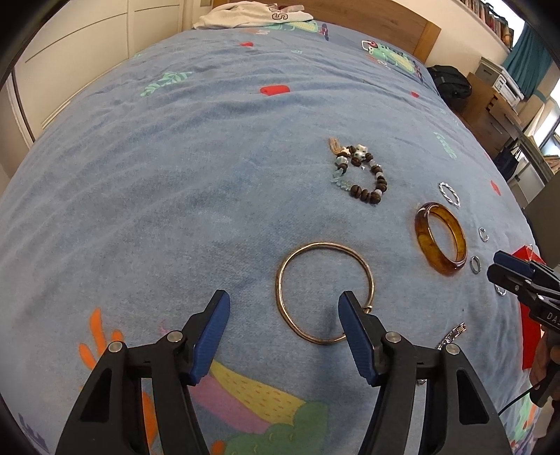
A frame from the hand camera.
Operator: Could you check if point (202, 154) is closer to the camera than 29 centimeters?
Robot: yes
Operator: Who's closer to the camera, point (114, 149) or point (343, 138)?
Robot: point (114, 149)
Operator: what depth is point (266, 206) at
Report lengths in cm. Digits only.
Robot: 15
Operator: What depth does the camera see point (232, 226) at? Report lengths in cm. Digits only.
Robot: 14
